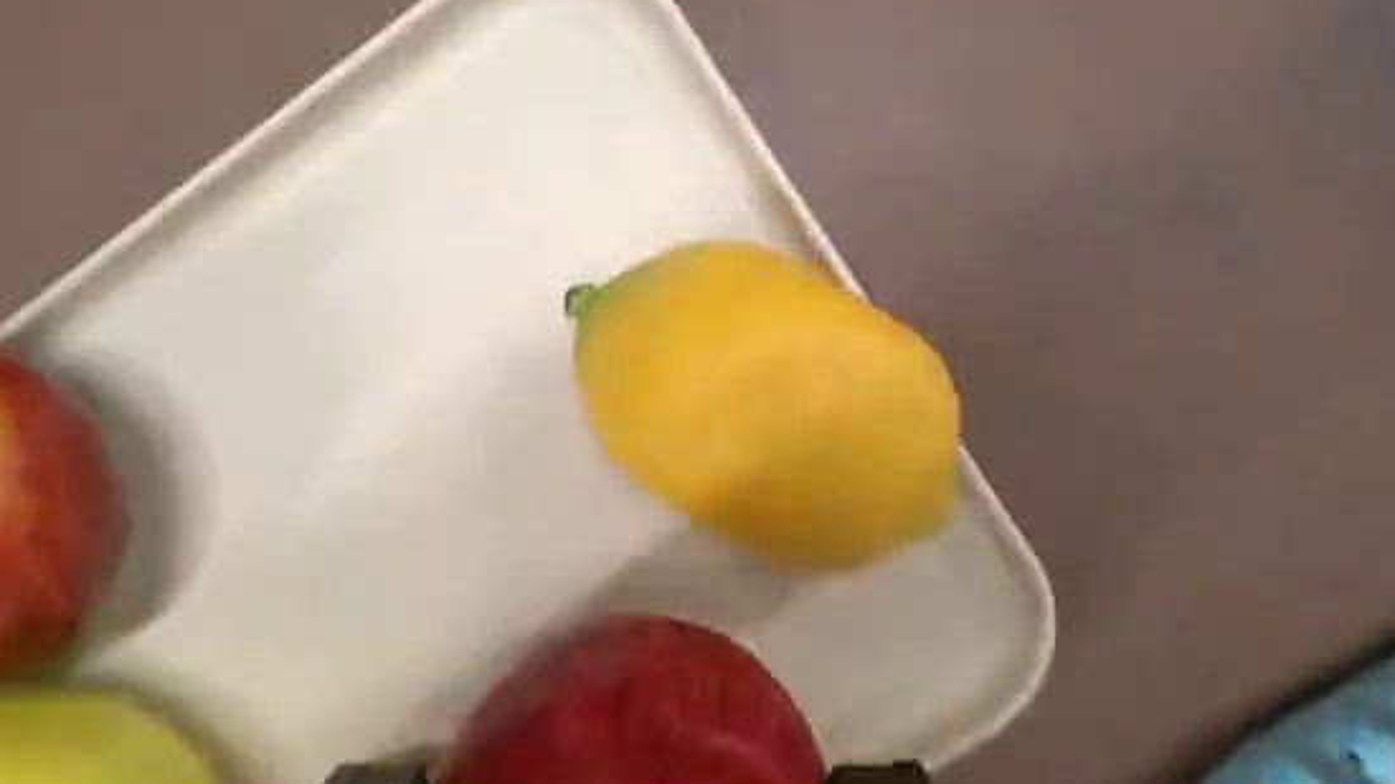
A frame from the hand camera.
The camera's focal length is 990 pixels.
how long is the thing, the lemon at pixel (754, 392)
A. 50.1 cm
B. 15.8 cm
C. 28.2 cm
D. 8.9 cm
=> D.
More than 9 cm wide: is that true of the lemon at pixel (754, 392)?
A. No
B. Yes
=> A.
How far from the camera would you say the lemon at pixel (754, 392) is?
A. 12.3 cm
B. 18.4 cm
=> B.
